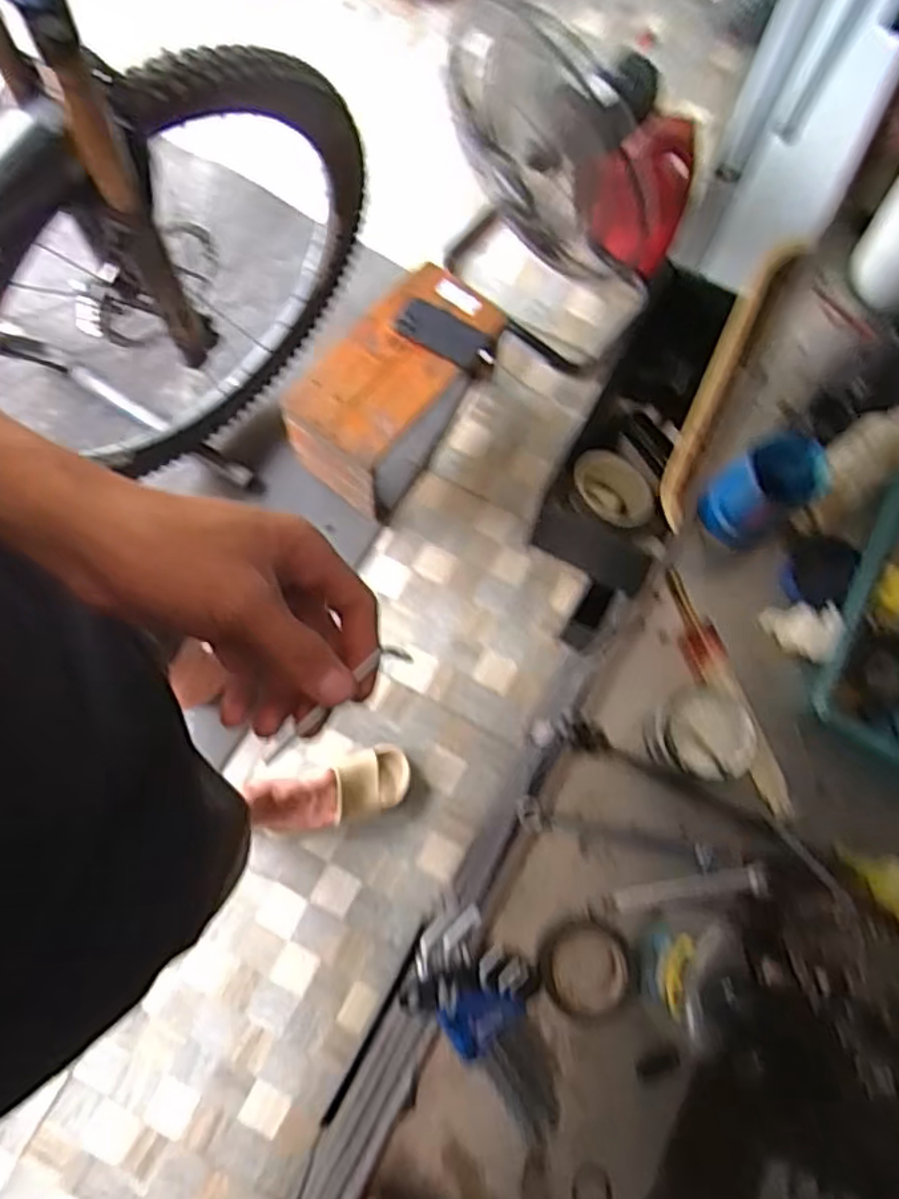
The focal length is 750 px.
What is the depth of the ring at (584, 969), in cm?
45.6
